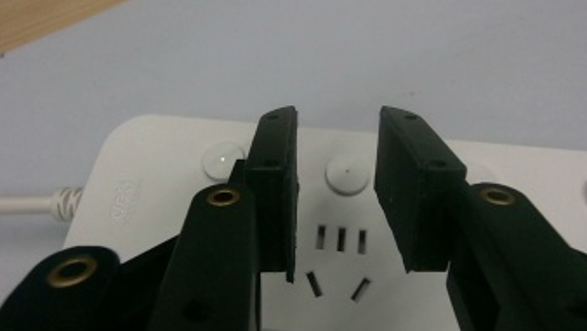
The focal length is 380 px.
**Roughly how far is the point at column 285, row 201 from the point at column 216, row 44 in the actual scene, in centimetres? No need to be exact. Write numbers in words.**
Fourteen centimetres

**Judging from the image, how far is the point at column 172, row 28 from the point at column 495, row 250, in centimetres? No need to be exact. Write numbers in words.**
Nineteen centimetres

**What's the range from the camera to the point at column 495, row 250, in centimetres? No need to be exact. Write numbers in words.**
Six centimetres

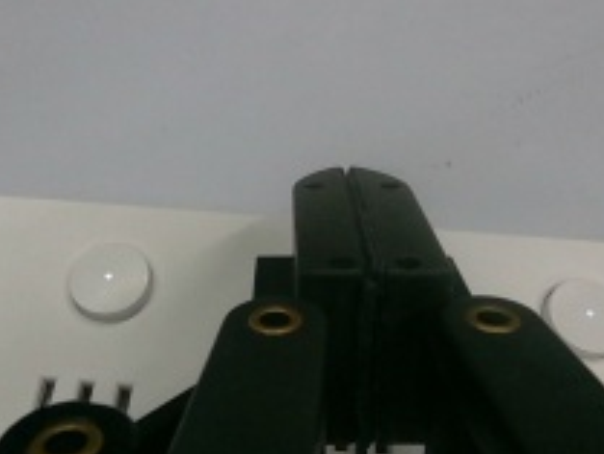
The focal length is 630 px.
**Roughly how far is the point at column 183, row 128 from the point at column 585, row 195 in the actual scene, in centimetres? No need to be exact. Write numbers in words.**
Eleven centimetres

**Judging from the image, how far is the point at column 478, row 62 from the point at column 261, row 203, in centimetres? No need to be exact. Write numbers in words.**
Eight centimetres

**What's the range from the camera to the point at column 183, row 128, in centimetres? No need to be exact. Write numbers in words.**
Seventeen centimetres

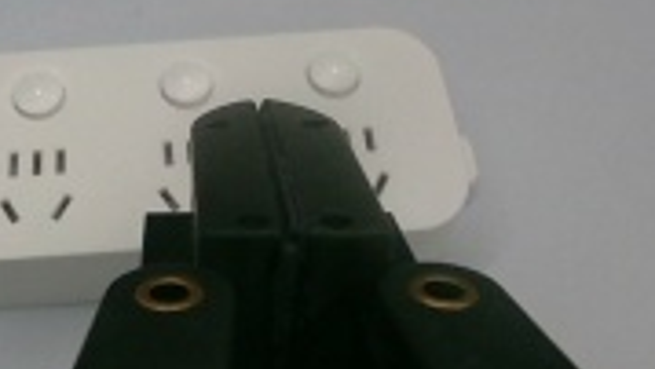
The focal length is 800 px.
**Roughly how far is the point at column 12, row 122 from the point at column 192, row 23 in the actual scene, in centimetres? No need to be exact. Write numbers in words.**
Nine centimetres

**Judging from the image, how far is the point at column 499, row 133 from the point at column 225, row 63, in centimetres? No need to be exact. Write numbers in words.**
Nine centimetres

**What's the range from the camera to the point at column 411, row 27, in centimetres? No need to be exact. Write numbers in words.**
Twenty-nine centimetres

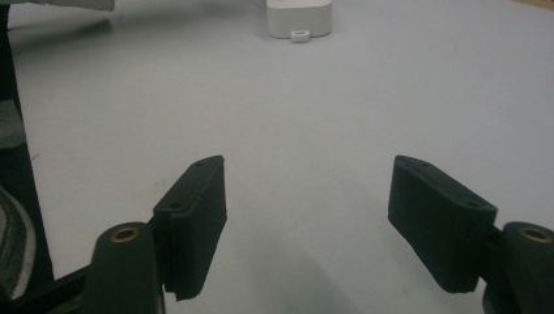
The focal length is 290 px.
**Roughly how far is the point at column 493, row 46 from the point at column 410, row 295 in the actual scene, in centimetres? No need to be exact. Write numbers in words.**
Twenty-seven centimetres

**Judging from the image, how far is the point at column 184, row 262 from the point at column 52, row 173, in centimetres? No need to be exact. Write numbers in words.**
Seventeen centimetres

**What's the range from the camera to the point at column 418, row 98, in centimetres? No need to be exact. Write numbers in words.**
Twenty-two centimetres

